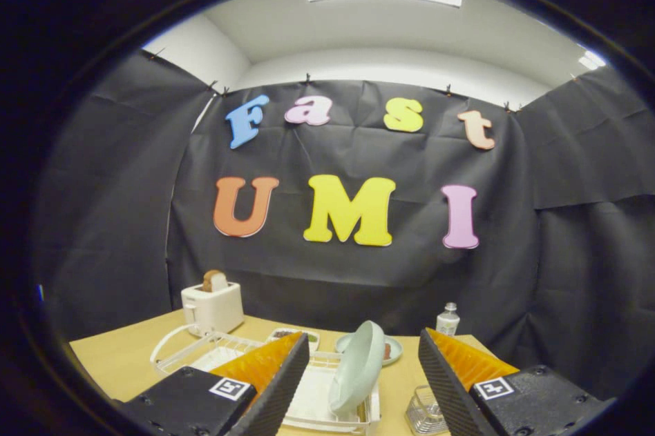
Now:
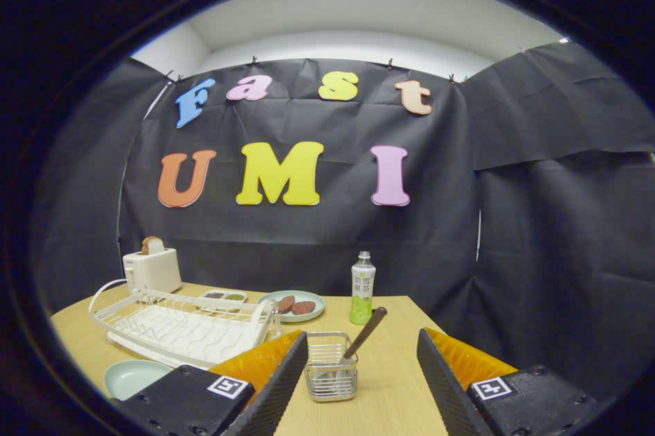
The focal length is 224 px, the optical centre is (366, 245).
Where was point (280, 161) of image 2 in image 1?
[350, 198]
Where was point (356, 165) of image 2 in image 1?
[427, 204]
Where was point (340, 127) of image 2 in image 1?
[410, 162]
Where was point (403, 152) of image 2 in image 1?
[472, 192]
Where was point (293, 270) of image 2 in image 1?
[363, 309]
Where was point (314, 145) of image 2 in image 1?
[386, 182]
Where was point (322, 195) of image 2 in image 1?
[394, 236]
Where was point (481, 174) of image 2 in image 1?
[541, 213]
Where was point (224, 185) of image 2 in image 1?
[289, 218]
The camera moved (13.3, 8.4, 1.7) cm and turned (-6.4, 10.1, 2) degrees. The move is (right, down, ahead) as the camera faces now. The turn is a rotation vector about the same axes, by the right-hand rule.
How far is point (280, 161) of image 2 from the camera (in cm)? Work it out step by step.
Same point in image 1: (350, 198)
Lens distortion: too large to triangulate
Depth ~ 81.8 cm
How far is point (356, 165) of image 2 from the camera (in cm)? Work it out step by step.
Same point in image 1: (427, 204)
Lens distortion: too large to triangulate
Depth ~ 88.2 cm
